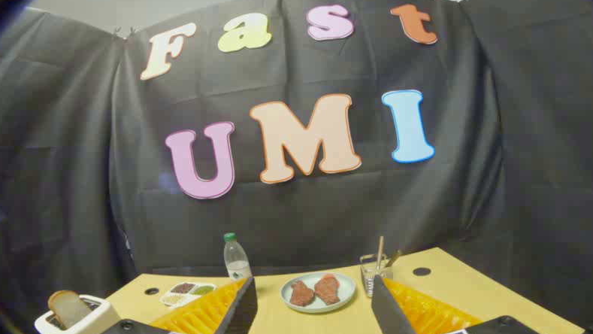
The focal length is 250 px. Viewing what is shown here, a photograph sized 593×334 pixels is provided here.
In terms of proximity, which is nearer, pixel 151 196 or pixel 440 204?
pixel 440 204

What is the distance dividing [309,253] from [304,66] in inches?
32.99

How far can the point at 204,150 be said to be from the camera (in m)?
0.921

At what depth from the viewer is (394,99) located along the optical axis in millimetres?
871

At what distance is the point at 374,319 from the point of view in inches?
17.61

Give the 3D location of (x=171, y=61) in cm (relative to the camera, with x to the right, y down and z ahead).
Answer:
(-59.1, -57.2, 94.7)

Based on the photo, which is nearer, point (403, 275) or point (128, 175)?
point (403, 275)

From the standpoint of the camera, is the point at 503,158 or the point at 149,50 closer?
the point at 503,158

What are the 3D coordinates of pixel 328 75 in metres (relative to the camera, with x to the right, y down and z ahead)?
(0.114, -0.410, 0.897)

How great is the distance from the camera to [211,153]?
0.919 meters

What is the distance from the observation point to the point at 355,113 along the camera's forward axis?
887 mm

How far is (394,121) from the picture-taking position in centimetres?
87.1

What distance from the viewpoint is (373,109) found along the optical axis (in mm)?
883

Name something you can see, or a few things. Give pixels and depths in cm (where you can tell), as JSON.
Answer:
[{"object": "white toaster", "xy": [86, 330]}, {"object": "pale plate", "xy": [319, 302], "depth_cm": 55.9}, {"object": "plastic bottle", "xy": [236, 256], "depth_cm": 61.2}]

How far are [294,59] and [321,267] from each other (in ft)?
3.128

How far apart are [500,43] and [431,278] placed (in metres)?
1.108

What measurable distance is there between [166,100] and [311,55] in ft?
2.116

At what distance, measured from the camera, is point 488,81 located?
0.756m
